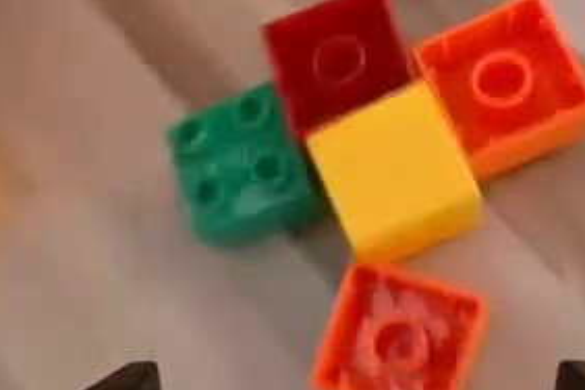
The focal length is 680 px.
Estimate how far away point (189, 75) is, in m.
0.199
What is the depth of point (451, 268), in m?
0.171
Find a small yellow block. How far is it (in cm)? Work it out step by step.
Location: (388, 158)
Endpoints: (364, 106), (428, 246)
Size in the image = √((428 − 364)² + (246 − 106)²) = 154 px
True size ≈ 3.6 cm
Distance = focal length × true size ÷ size in the image = 680 × 3.6 ÷ 154 = 15.9 cm
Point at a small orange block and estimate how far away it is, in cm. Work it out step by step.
Location: (407, 324)
Endpoints: (331, 322), (470, 371)
Size in the image = √((470 − 331)² + (371 − 322)²) = 147 px
True size ≈ 3.2 cm
Distance = focal length × true size ÷ size in the image = 680 × 3.2 ÷ 147 = 14.8 cm
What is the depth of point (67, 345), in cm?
19.3
